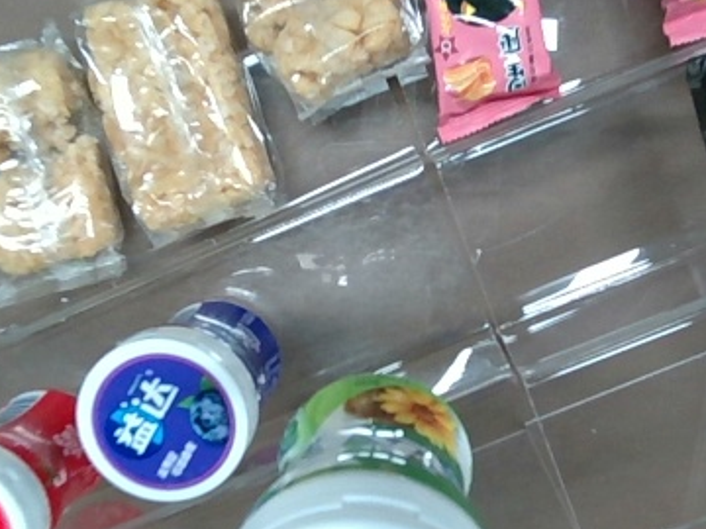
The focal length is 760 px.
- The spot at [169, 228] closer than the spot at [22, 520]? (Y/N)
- N
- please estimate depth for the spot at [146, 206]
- 0.359 meters
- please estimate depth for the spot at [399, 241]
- 0.399 meters
